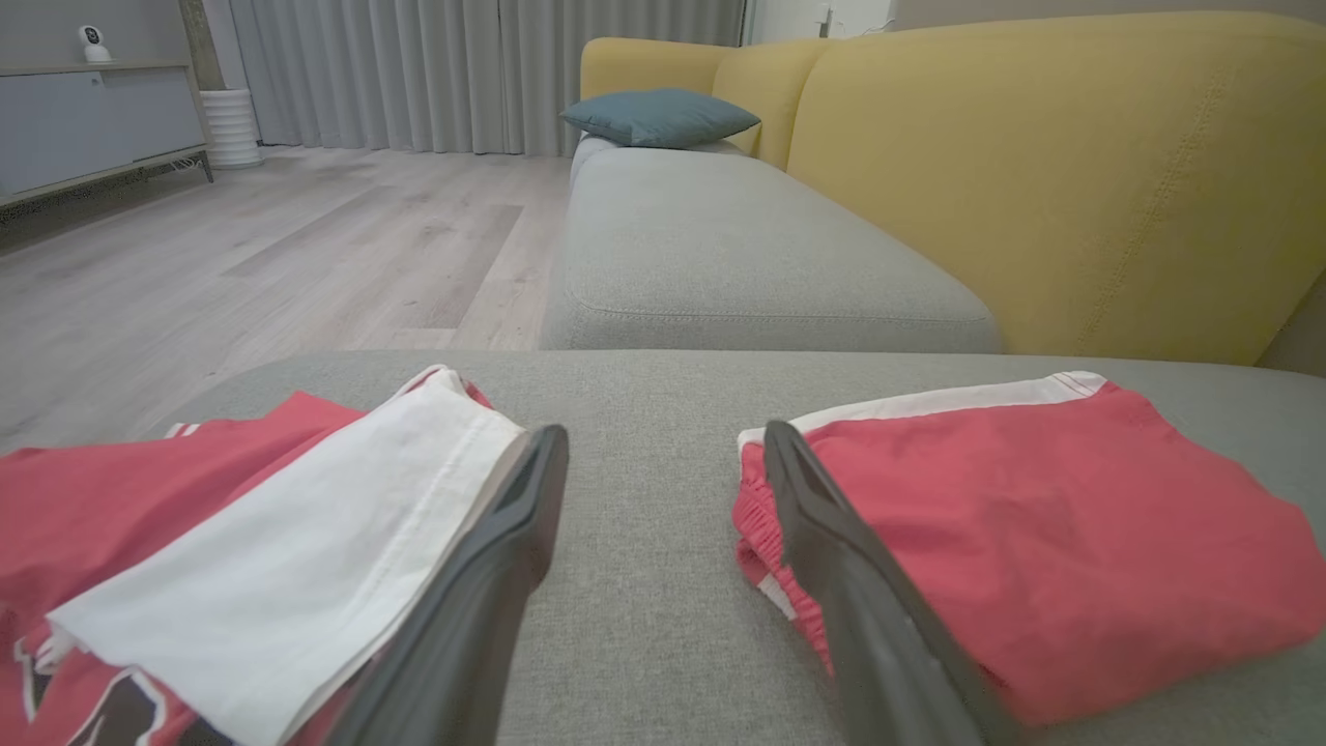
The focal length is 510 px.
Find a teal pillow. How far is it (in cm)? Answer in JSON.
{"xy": [669, 117], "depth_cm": 149.3}
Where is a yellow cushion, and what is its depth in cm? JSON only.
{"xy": [1084, 153], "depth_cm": 55.2}
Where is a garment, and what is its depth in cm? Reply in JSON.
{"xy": [213, 545], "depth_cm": 15.9}
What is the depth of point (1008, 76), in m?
0.67
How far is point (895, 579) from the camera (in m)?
0.07
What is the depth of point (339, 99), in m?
3.07
